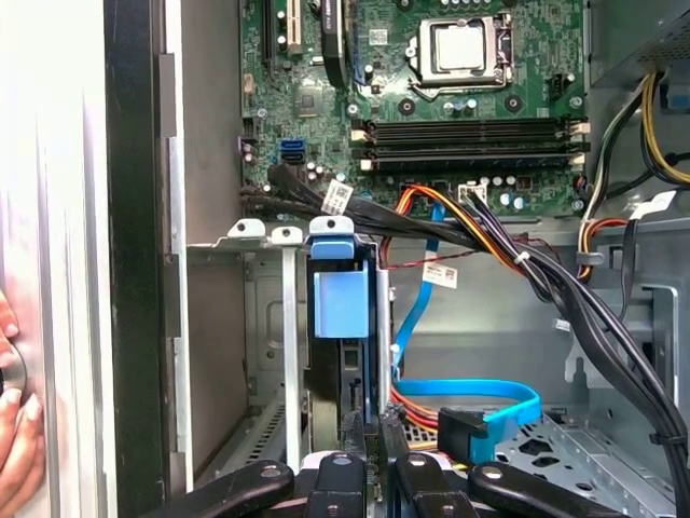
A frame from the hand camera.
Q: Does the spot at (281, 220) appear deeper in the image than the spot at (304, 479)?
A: yes
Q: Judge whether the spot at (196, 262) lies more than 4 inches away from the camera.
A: yes
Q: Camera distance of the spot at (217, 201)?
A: 10.3 inches
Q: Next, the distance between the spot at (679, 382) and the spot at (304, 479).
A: 8.3 inches
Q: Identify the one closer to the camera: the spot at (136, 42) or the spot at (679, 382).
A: the spot at (136, 42)
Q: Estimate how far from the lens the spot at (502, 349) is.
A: 12.7 inches
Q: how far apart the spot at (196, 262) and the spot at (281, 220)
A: 3.6 inches
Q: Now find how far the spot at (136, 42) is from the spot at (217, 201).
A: 4.5 inches
